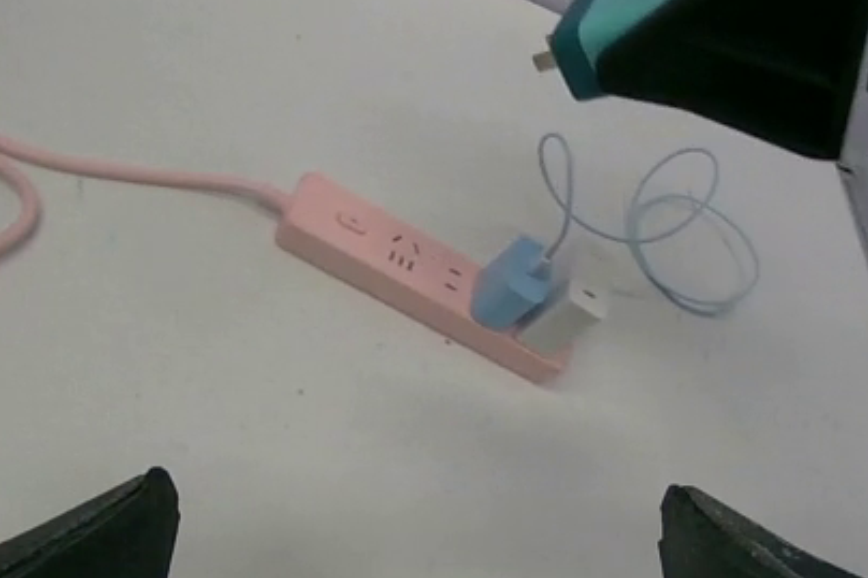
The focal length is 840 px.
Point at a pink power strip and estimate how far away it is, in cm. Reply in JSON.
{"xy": [331, 228], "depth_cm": 49.4}
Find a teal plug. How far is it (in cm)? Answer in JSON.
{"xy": [613, 3], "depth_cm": 26.6}
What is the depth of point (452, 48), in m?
0.655
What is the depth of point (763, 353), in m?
0.703
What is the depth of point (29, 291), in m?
0.418
